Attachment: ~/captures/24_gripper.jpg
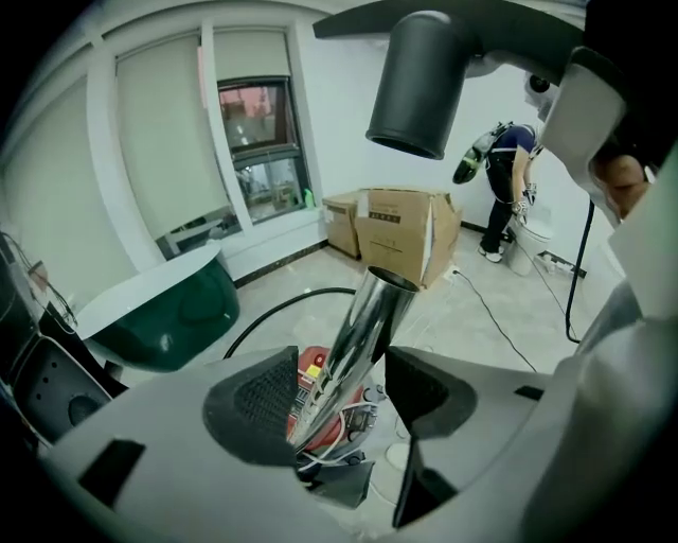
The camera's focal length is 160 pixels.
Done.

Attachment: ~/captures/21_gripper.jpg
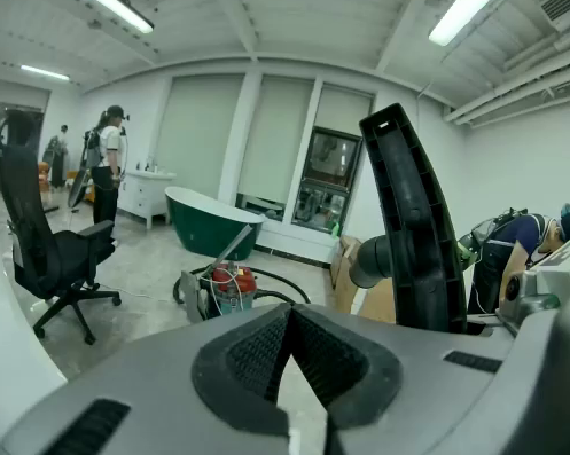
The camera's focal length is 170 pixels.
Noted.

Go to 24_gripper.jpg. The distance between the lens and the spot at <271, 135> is 1.24 meters.
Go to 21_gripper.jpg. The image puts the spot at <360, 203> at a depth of 2.06 meters.
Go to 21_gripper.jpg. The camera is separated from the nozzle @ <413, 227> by 0.11 meters.
